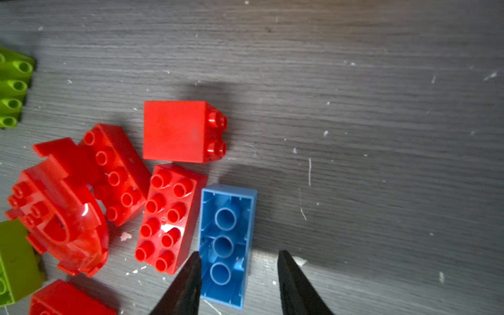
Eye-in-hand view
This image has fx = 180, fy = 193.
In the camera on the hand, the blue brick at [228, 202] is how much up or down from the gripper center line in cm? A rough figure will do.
Moving 2cm up aligns it.
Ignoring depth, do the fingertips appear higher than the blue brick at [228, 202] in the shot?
No.
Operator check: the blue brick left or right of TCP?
The blue brick? left.
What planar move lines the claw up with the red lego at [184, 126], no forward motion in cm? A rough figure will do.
That's 3cm to the left and 6cm up.
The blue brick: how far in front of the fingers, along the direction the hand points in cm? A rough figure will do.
2cm in the pointing direction.
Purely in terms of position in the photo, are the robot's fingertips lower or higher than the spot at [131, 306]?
The robot's fingertips are higher in the photo.
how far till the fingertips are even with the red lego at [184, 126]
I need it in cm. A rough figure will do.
It's 3cm.
